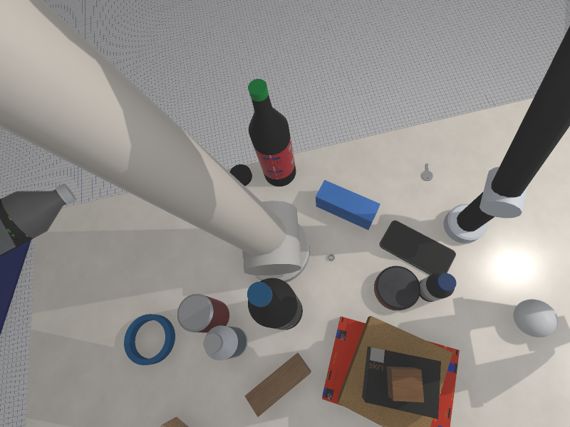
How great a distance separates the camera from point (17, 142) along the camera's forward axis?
171.9 centimetres

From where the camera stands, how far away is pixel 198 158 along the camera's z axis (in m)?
0.360

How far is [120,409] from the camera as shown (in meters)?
0.691

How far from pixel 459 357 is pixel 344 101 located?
4.027 feet

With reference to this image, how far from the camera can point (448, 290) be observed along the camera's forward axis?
1.960 ft

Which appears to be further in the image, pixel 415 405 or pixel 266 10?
pixel 266 10

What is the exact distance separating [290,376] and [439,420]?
267 millimetres

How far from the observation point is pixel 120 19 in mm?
1930

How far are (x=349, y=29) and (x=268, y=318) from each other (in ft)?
5.454

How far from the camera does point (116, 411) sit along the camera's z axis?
69.0 cm

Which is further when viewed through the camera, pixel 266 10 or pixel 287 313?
pixel 266 10

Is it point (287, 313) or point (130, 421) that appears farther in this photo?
point (130, 421)

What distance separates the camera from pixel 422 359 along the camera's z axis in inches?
21.76

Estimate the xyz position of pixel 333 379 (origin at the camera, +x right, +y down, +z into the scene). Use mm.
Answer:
(90, 307, 645)

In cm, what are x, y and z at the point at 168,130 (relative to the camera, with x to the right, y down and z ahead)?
(-10.5, -7.5, 31.5)

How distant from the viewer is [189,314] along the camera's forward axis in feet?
2.027

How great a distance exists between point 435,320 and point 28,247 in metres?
1.639
